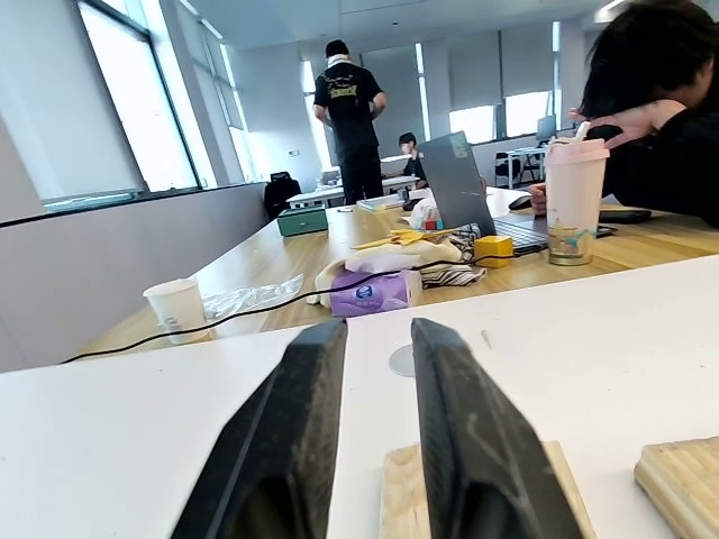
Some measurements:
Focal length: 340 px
Input: I'd like the distance from the camera to point (660, 446). Answer in cm. Leave out the unit.
Output: 17.4
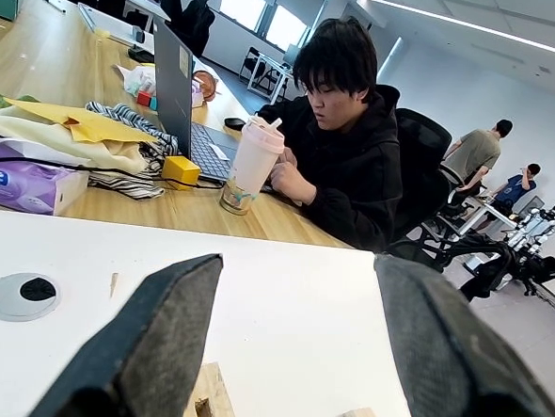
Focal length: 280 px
Input: I'd like the distance from the camera to point (232, 229). Answer in cm. Leave out the unit.
Output: 50.1
